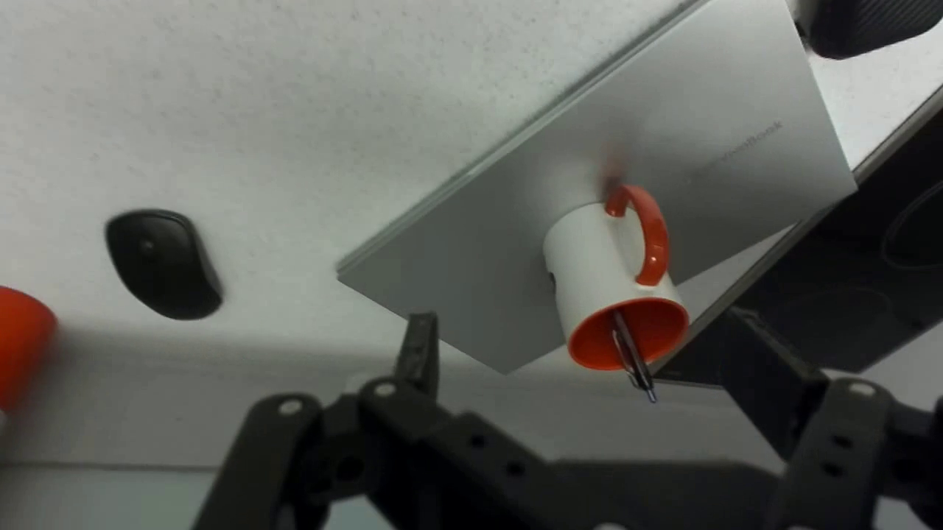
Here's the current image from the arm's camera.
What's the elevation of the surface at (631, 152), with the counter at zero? 1.7 cm
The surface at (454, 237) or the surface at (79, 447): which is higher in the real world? the surface at (79, 447)
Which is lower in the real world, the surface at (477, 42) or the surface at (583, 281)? the surface at (477, 42)
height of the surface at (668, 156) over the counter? 1.7 cm
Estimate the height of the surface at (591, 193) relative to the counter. 1.8 cm
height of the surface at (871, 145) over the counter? 0.0 cm
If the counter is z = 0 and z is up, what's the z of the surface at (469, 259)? 1.8 cm
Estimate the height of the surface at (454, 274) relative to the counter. 1.8 cm
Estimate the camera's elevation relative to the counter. 32.0 cm
